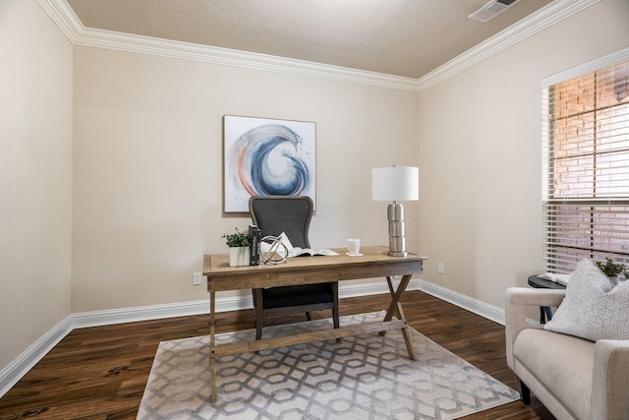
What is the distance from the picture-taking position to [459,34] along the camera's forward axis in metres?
2.92

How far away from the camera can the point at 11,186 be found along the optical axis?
1.98m

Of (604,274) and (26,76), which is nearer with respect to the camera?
(604,274)

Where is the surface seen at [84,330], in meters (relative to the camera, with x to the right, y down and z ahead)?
(-2.05, 1.07, 2.79)

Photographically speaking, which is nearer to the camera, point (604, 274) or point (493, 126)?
point (604, 274)

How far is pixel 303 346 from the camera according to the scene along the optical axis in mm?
2455

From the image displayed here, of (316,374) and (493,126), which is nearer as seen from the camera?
(316,374)

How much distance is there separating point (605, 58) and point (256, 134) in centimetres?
288

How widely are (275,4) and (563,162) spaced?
261 centimetres

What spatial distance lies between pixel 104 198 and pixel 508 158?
375 cm

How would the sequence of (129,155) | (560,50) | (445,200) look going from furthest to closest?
(445,200)
(129,155)
(560,50)

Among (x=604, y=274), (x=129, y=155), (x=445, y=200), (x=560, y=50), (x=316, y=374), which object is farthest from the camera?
(x=445, y=200)

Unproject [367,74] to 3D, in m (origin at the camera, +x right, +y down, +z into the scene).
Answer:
(0.63, -1.62, 3.74)

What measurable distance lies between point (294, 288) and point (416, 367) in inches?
40.5

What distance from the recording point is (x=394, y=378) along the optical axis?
200 centimetres

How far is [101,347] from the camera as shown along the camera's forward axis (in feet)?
8.01

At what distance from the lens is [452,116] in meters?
3.55

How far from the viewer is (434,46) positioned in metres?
3.14

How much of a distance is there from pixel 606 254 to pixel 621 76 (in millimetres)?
1217

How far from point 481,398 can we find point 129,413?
1944 millimetres

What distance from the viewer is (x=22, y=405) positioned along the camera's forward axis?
5.72ft

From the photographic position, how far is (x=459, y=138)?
136 inches

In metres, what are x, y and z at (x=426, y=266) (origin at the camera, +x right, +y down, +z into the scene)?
(1.41, 0.71, 3.95)
